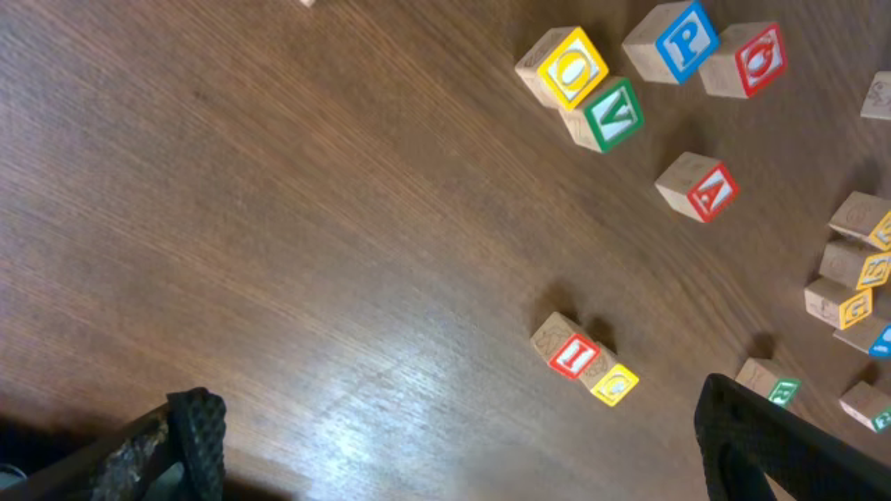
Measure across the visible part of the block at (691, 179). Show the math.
Physical size ≈ 4.3 cm
Edges: (674, 162), (722, 210)
Size in the image = √((722 - 674)² + (210 - 162)²) = 68 px
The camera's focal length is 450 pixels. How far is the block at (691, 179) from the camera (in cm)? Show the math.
Distance = focal length × physical size / size in the image = 450 × 4.3 / 68 = 28.5 cm
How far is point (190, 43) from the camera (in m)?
0.212
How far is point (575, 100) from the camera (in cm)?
23.7
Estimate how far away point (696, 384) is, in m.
0.403
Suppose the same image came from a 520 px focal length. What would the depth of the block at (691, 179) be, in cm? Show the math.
Distance = focal length × physical size / size in the image = 520 × 4.3 / 68 = 32.9 cm
